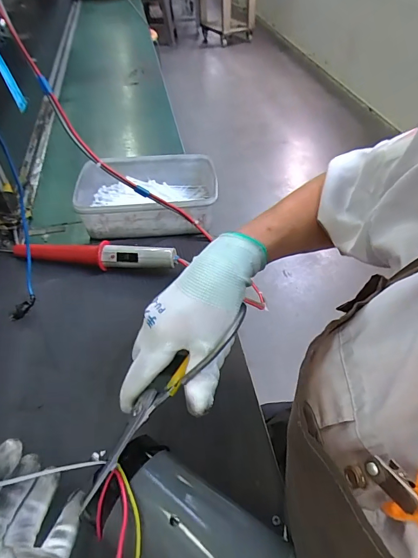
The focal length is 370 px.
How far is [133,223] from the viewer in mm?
578

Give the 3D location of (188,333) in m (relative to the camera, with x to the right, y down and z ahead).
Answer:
(-0.016, 0.044, 0.297)

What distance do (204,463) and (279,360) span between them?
942mm

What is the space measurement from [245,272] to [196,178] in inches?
16.19

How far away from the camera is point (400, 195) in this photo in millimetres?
237

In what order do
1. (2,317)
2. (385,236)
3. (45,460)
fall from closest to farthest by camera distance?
(385,236)
(45,460)
(2,317)

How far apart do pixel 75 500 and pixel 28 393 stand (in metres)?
0.163

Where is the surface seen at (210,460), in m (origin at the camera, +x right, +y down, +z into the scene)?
(0.001, 0.180, 0.367)

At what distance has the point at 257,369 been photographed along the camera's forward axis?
1.243 m

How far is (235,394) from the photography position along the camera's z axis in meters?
0.386

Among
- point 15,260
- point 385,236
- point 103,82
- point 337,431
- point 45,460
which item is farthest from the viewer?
point 103,82

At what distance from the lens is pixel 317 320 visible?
1343mm

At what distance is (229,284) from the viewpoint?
0.999ft

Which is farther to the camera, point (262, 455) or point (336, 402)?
point (262, 455)

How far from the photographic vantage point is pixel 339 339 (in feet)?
0.743

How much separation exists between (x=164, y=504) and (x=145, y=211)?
1.297 feet

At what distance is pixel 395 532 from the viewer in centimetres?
16.9

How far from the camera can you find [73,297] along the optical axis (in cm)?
52.1

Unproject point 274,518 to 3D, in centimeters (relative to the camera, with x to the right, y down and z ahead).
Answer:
(6.0, 21.7, 33.6)

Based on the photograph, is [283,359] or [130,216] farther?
[283,359]

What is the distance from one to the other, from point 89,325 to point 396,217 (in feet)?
1.267

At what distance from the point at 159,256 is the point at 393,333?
36.1 cm

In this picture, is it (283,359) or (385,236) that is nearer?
(385,236)
